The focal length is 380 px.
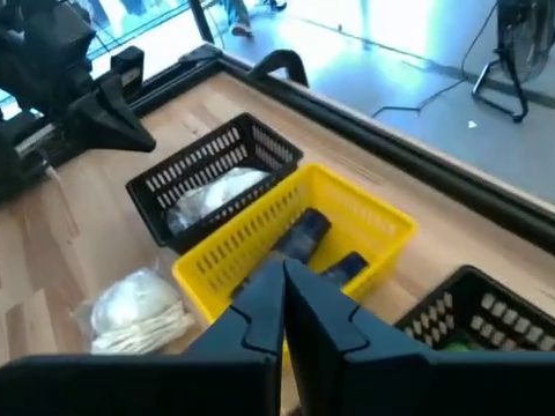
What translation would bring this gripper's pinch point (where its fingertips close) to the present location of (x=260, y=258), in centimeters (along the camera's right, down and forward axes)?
(-1.8, 2.7, 22.5)

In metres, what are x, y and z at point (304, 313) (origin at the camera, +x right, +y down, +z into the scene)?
(0.006, 0.022, 0.079)

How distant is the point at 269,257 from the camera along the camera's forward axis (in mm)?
319

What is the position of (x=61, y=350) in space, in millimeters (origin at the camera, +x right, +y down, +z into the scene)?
(-195, 129, 323)

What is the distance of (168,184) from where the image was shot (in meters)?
0.400

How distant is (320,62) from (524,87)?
3.450 ft

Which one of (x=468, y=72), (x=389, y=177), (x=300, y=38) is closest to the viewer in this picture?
(x=389, y=177)

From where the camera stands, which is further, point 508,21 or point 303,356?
point 508,21

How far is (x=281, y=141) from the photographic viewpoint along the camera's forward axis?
0.368m

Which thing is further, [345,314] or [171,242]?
[171,242]

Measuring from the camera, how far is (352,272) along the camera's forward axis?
0.923ft

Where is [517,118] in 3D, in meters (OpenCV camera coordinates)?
(0.950, -0.356, 1.546)

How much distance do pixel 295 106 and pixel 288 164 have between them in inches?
6.83

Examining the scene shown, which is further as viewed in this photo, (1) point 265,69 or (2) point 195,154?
(1) point 265,69

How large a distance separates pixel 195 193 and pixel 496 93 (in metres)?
1.746

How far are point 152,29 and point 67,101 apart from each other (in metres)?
3.351

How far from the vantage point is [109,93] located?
35.4cm

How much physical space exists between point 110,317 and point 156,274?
5.8 cm

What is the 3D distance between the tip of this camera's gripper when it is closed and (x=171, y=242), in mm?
223

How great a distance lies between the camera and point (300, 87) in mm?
508

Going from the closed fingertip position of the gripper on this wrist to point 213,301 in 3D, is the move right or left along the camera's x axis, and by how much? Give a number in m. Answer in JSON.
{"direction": "left", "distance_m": 0.057}

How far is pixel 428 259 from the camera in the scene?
1.007ft

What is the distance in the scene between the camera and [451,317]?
0.250m

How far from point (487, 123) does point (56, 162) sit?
1.619 m

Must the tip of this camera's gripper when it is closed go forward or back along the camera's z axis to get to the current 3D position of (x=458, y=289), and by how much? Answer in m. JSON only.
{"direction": "forward", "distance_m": 0.130}

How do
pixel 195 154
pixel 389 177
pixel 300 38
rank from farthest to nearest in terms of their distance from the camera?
1. pixel 300 38
2. pixel 195 154
3. pixel 389 177

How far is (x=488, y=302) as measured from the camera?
236 mm
